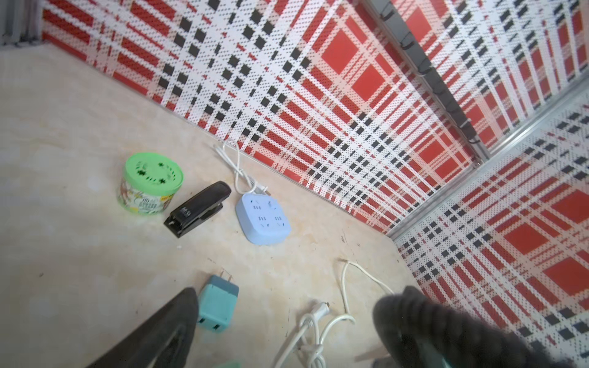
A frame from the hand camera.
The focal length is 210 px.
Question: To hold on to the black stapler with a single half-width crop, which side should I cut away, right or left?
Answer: right

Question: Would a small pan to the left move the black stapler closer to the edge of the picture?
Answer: no

